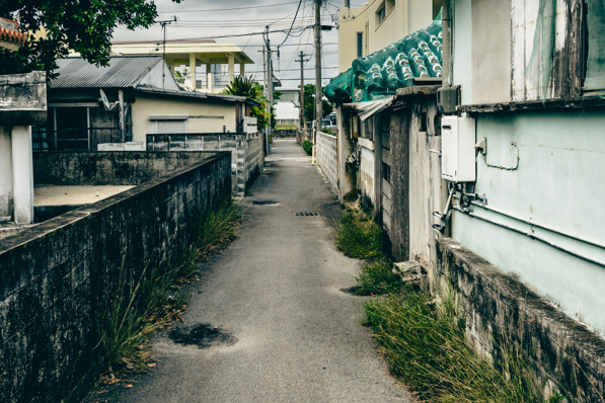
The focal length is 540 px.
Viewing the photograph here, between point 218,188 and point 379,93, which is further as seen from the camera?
point 218,188

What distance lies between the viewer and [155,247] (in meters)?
6.11

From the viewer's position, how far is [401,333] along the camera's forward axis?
16.0 feet

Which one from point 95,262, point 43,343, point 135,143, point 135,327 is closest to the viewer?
point 43,343

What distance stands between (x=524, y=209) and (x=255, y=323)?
290 centimetres

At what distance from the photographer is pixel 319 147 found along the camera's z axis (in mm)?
22772

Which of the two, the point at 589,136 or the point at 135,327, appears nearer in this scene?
the point at 589,136

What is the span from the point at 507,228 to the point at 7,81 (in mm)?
5704

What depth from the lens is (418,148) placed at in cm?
645

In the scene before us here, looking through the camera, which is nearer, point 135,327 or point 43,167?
point 135,327

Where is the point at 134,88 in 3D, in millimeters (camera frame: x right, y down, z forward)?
(-5904, -3960, 18418)

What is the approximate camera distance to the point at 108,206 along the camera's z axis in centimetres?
462

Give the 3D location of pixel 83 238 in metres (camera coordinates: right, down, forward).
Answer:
(-1.63, 0.27, 3.96)

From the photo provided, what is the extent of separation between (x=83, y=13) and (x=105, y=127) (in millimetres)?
9134

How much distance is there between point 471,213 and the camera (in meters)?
5.16

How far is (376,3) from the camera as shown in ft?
71.0

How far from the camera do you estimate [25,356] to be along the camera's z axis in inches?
122

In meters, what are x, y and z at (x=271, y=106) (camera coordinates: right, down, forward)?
(-2.64, -7.83, 44.01)

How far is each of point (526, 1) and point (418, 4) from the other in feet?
42.8

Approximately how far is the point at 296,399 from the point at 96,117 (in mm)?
17045

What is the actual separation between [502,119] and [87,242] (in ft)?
11.3

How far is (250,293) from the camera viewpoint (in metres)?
6.72

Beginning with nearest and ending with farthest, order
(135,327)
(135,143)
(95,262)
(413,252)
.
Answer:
(95,262) → (135,327) → (413,252) → (135,143)
